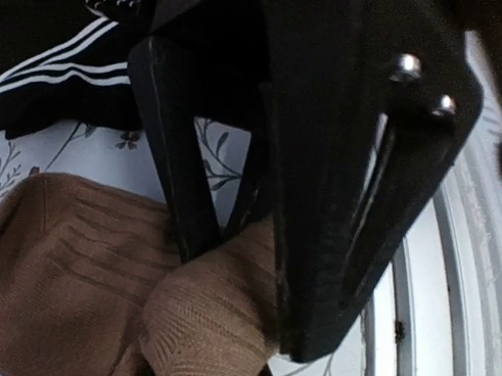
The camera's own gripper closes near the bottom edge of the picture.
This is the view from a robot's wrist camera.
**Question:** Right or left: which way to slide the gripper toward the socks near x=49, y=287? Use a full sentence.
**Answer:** Aligning the TCP with the socks near x=49, y=287 requires a shift to the left.

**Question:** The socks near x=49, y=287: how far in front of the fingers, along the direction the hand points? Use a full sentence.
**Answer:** The remaining forward travel before the fingers are even with the socks near x=49, y=287 is 17mm.

